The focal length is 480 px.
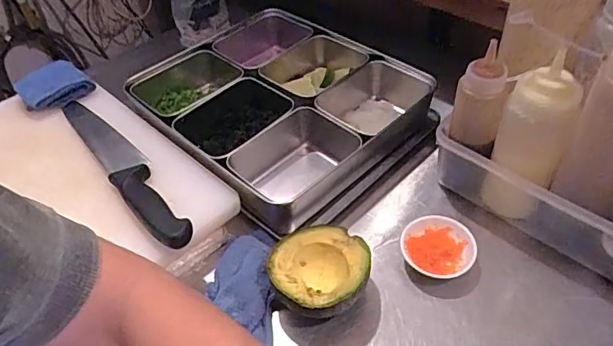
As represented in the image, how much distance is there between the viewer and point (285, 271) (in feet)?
1.471

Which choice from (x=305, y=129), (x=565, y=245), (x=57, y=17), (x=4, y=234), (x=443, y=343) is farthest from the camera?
(x=57, y=17)

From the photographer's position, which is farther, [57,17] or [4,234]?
[57,17]

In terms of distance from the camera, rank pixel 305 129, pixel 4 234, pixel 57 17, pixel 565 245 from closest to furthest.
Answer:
pixel 4 234 < pixel 565 245 < pixel 305 129 < pixel 57 17

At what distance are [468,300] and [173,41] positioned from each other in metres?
1.032

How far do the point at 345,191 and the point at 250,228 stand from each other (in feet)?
0.391

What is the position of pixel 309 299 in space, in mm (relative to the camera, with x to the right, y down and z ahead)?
(3, 113, 428)

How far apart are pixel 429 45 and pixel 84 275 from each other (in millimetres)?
651

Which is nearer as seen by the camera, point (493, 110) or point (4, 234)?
point (4, 234)

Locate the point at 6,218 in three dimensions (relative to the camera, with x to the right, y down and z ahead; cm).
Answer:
(-14.3, 2.2, 22.8)

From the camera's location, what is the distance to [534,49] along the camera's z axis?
0.448m

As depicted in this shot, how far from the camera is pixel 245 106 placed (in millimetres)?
651

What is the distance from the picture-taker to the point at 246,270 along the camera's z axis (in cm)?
48.3

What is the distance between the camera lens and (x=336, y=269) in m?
0.468

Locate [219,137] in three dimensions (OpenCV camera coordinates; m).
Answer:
(-0.117, -0.047, 0.644)

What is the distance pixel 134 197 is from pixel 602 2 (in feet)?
1.570

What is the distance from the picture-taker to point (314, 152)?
612mm

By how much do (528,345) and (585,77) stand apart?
24.7cm

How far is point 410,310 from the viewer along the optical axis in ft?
1.521

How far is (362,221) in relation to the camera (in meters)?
0.543

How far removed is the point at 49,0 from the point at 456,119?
0.992 m

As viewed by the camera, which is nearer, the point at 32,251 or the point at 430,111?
the point at 32,251

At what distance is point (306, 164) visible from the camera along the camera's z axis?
621mm
